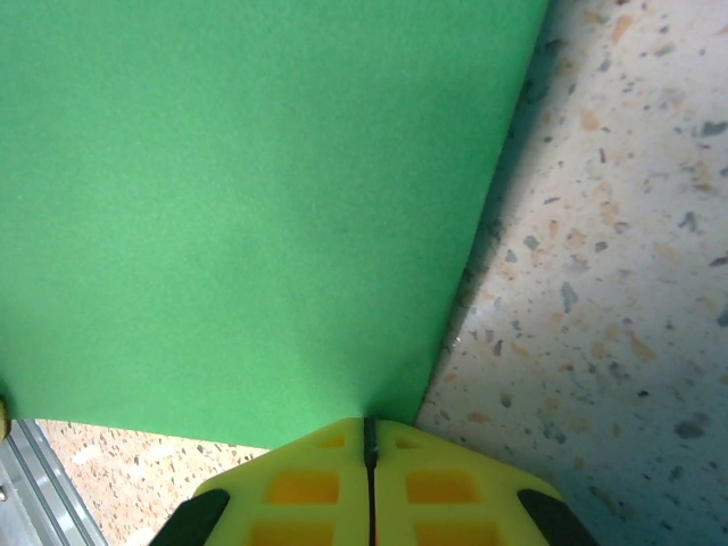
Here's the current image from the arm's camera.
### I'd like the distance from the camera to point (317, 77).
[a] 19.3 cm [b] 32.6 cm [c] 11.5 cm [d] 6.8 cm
d

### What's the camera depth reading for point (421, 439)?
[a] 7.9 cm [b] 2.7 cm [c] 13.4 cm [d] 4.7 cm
a

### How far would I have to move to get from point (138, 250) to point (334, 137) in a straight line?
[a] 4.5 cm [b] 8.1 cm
a

